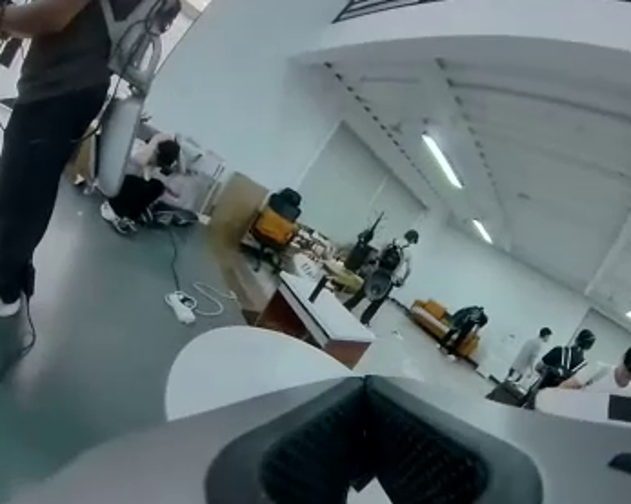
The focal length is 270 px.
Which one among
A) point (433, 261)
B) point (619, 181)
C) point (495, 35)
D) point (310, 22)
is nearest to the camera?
point (495, 35)

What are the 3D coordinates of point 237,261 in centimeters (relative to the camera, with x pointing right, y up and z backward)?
(-97.5, -11.4, -346.2)

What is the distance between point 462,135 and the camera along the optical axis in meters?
2.939

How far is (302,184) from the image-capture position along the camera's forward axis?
4.527 metres

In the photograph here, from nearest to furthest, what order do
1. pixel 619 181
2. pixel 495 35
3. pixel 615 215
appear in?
pixel 495 35
pixel 619 181
pixel 615 215

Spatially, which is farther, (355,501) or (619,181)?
(619,181)

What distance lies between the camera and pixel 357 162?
4.969 metres

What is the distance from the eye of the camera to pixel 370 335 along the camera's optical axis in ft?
5.478

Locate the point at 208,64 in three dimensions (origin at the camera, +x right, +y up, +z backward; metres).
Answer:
(-1.395, 2.279, -2.995)

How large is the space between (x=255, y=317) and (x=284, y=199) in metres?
2.351

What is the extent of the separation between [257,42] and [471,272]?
617.9cm

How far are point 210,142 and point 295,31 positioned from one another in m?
1.919

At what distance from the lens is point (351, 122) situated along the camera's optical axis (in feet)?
14.412

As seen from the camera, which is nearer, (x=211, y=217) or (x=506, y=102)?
(x=506, y=102)

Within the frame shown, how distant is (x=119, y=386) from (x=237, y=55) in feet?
12.079

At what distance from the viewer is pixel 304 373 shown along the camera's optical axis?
0.610 m

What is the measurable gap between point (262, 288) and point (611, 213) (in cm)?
412.9

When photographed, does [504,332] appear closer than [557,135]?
No

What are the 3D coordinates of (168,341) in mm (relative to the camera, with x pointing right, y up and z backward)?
(-807, -480, -1428)

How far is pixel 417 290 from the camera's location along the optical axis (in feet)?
21.937

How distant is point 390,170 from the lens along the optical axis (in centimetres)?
539.7

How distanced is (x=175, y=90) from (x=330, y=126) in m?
2.319

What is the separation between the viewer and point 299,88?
367.7 centimetres
